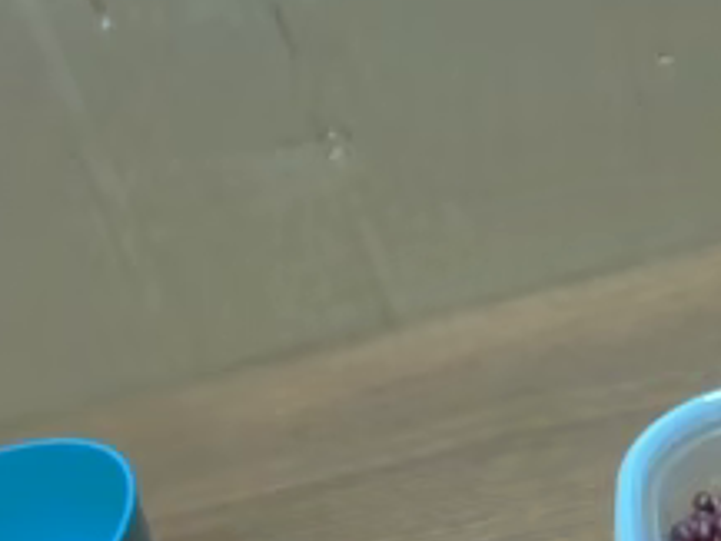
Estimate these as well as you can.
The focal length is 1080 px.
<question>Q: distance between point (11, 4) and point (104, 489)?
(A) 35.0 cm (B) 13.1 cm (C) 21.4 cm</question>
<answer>(A)</answer>
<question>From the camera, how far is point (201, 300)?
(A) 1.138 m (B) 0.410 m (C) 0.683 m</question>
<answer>(C)</answer>
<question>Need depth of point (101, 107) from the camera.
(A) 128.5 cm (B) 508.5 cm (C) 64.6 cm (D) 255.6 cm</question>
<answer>(C)</answer>
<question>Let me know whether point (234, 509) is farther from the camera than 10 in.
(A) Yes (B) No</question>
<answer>(A)</answer>
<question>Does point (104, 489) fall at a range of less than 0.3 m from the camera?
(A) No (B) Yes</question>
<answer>(A)</answer>
